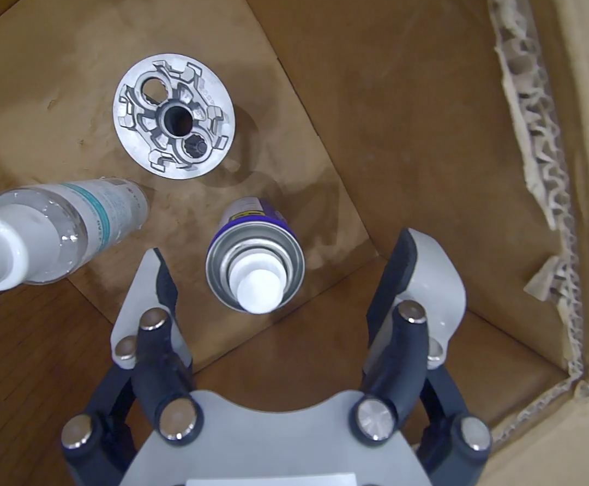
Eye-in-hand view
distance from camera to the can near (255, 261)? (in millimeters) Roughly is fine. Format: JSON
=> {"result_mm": 108}
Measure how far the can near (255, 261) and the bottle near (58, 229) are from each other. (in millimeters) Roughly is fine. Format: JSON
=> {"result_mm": 85}
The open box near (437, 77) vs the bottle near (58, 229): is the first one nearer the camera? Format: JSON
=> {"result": true}
